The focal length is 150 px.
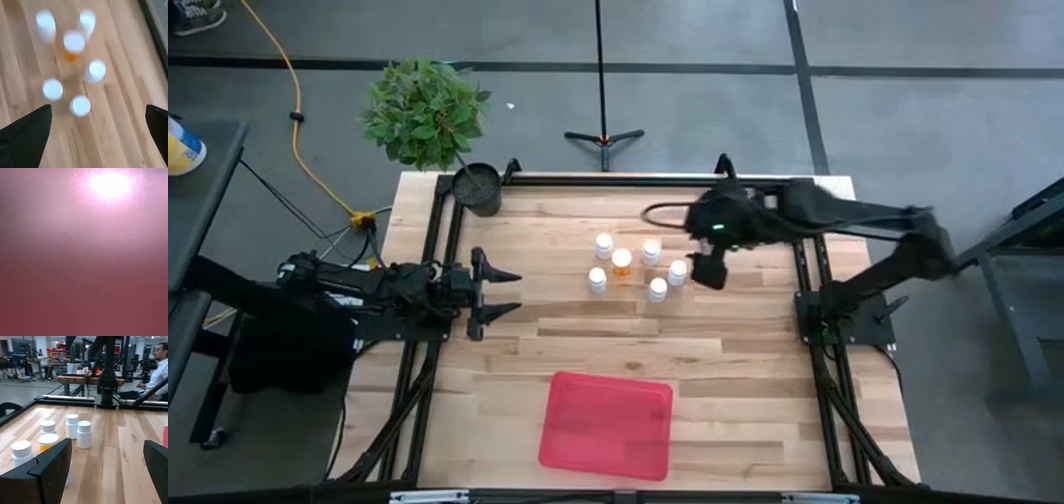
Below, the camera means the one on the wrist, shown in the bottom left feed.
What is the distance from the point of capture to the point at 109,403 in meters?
0.741

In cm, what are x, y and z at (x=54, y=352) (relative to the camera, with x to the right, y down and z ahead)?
(-84.9, -199.8, 453.2)

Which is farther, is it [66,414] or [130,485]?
[66,414]

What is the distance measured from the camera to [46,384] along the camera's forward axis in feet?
15.794

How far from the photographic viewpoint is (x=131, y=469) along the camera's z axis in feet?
1.130

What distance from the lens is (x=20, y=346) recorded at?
177.49 inches

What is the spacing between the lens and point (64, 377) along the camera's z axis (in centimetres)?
178.7

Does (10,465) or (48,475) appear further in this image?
(10,465)

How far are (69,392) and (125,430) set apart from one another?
4.574ft

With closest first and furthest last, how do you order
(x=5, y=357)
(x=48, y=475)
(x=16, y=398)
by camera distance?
(x=48, y=475)
(x=16, y=398)
(x=5, y=357)

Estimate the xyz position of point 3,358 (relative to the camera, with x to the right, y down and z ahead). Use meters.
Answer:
(-2.265, -1.738, 4.426)

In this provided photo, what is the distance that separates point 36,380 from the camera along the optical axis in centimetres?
512.4

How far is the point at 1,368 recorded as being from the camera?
4.500m

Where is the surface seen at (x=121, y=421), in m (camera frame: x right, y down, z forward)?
(0.150, 0.007, 0.601)

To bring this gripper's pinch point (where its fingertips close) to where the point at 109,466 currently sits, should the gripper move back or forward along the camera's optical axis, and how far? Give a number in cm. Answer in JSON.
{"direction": "forward", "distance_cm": 24.7}

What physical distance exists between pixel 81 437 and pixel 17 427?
0.263 meters

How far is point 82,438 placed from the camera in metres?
0.418

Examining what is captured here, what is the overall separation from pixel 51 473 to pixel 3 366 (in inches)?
205.77

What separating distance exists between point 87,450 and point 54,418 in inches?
10.49

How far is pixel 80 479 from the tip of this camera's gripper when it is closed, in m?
0.241

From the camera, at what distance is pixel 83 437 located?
1.366ft

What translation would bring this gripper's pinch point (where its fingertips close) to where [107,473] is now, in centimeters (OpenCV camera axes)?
(3.5, 10.0, 22.9)

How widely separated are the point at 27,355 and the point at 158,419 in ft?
15.809

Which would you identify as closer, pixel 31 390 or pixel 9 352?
pixel 31 390

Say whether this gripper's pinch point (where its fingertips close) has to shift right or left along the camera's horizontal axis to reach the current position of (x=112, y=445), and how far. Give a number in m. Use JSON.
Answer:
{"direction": "right", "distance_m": 0.066}

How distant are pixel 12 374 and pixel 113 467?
518.9cm

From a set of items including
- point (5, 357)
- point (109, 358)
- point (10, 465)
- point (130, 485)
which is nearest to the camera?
point (130, 485)
